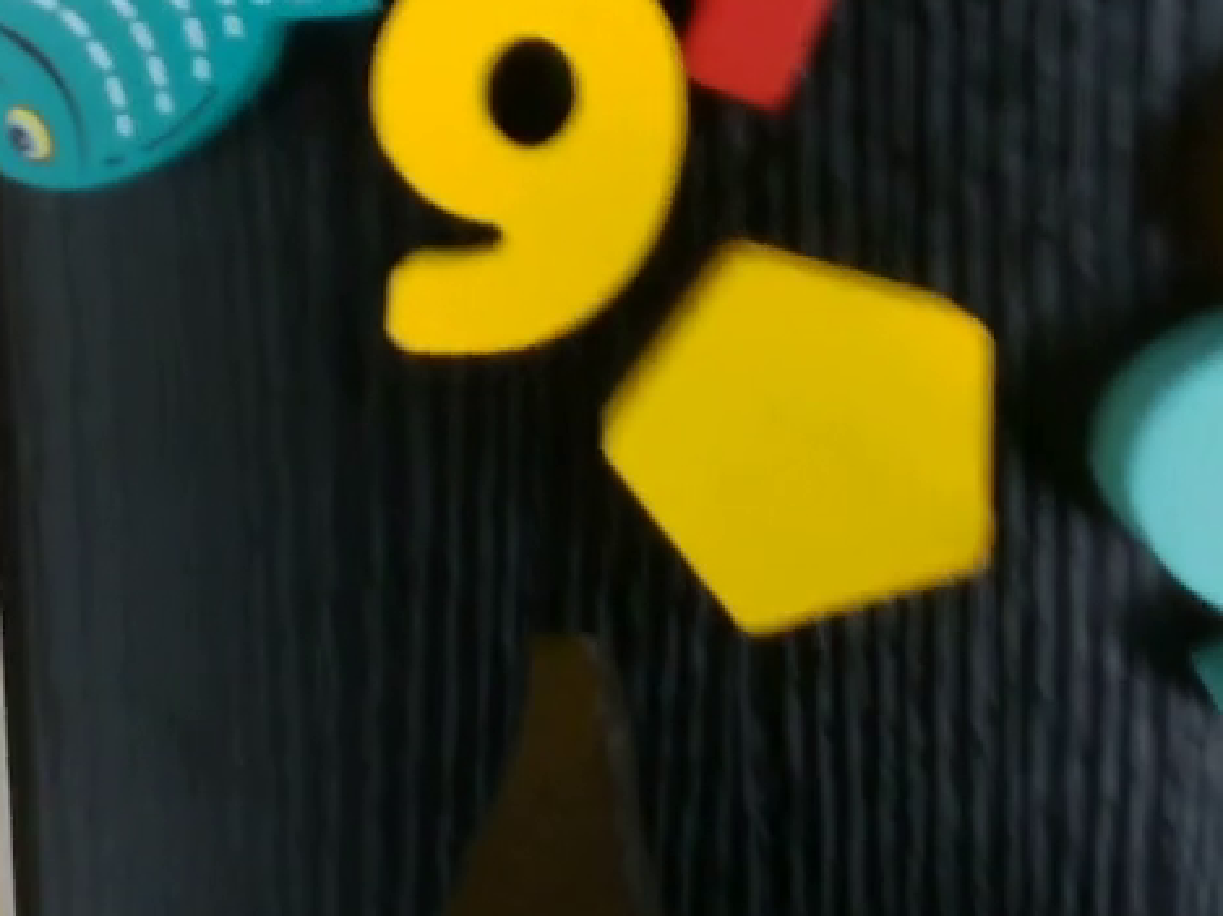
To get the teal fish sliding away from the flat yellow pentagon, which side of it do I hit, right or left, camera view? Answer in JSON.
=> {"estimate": "right"}
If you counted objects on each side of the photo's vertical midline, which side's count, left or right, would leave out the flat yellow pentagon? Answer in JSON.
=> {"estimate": "left"}
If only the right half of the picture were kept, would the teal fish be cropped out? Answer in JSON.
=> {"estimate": "yes"}
